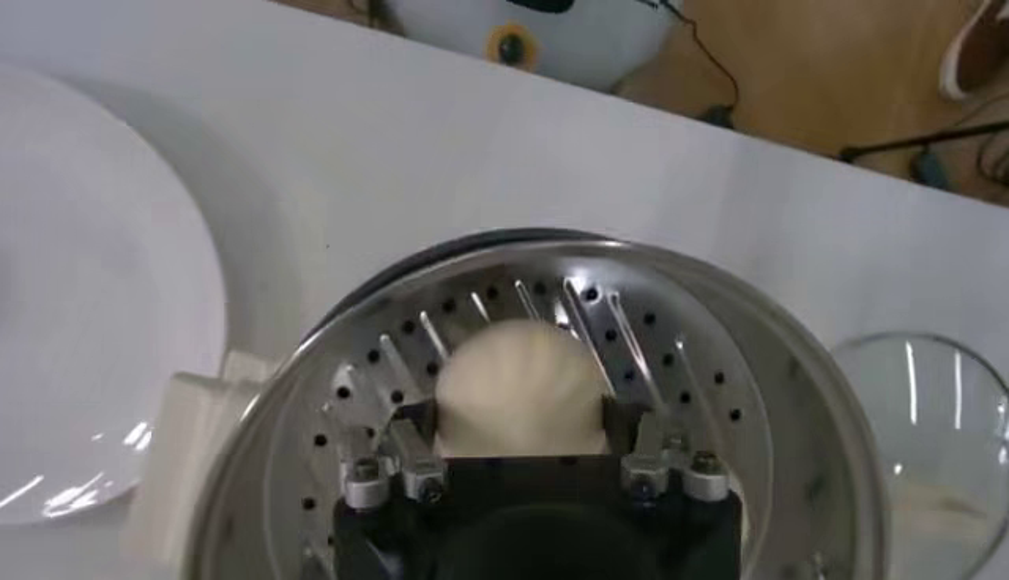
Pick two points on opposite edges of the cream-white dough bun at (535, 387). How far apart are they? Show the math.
True size ≈ 7.4 cm
Opposite edges: (435, 387), (606, 387)
Size in pixels = 606 - 435 = 171 px
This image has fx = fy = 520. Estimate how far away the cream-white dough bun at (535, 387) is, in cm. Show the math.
Distance from the camera = focal length · true size / size in pixels = 520 · 7.4 / 171 = 22.5 cm
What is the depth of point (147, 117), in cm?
36.2
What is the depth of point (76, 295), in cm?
37.0
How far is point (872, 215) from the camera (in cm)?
45.1
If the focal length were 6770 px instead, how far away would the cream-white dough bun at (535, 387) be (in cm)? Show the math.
Distance from the camera = focal length · true size / size in pixels = 6770 · 7.4 / 171 = 293.0 cm
